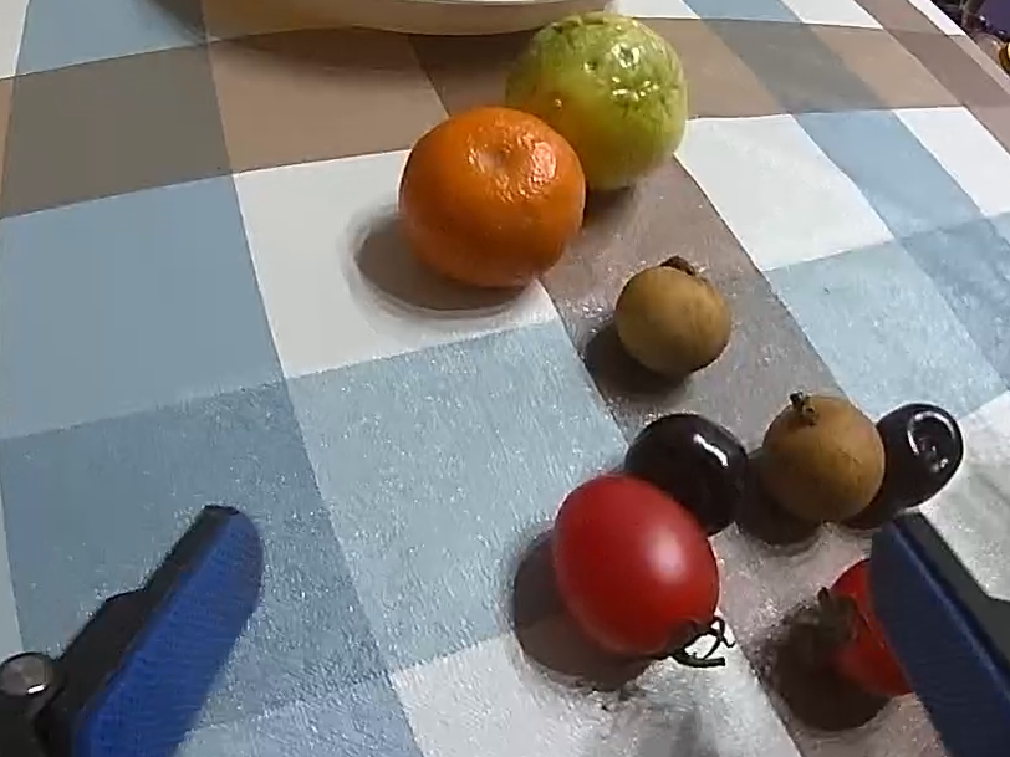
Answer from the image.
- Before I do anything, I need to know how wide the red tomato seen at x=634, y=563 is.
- Approximately 0.027 meters.
